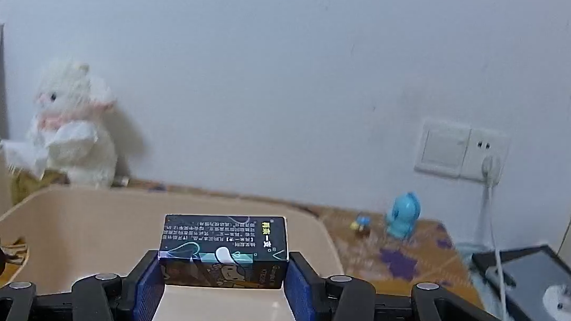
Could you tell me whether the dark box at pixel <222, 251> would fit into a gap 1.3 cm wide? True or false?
false
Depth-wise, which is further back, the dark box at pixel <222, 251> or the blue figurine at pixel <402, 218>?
The blue figurine is further.
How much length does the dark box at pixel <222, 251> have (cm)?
My estimate is 4.4 cm.
